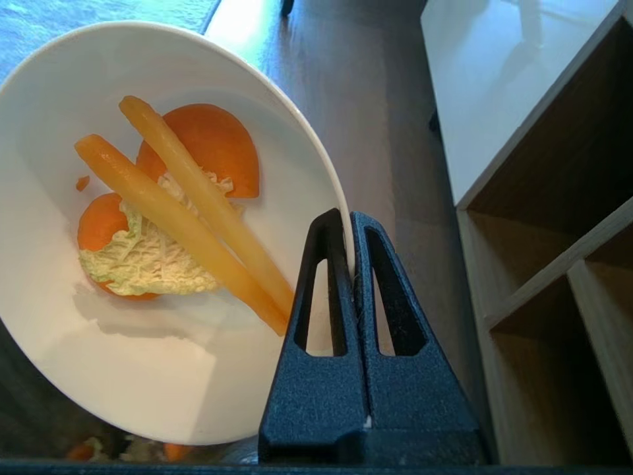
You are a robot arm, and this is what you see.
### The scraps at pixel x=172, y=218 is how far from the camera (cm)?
Approximately 13.8 centimetres.

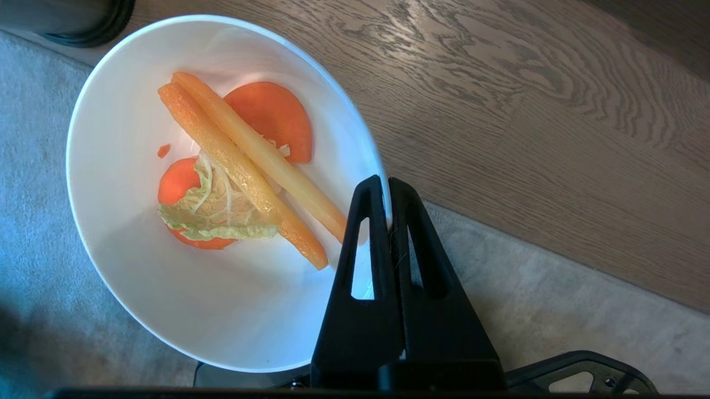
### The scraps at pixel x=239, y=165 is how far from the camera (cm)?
Approximately 12.9 centimetres.

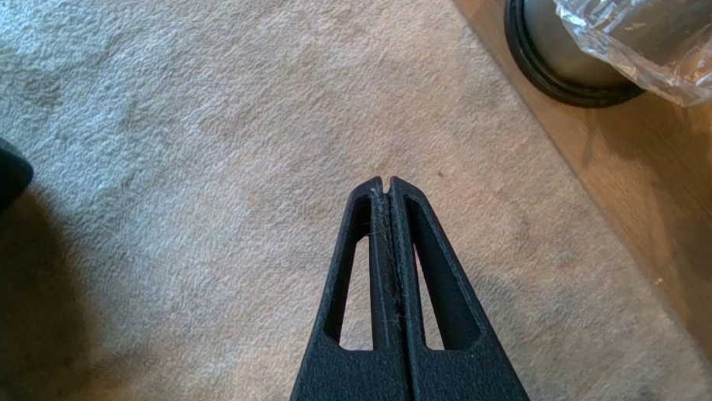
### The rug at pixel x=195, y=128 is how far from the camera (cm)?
Approximately 64.9 centimetres.

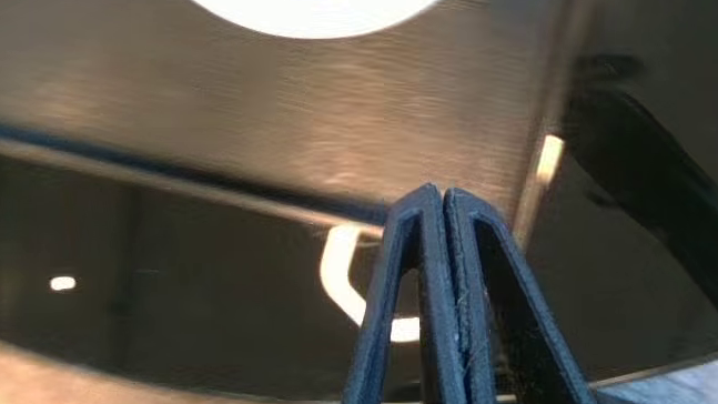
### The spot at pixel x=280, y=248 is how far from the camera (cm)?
Approximately 29.1 centimetres.

